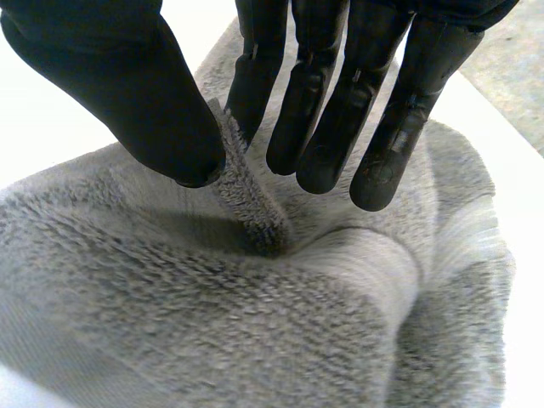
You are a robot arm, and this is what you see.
How far is point (467, 71) from where the picture was taken, in cm?
Answer:
roughly 73.3 centimeters
How far is point (532, 121) from where the picture was taken, in cm?
Answer:
roughly 64.1 centimeters
How far is point (499, 70) from where the picture was taken, in cm?
Answer:
roughly 68.4 centimeters
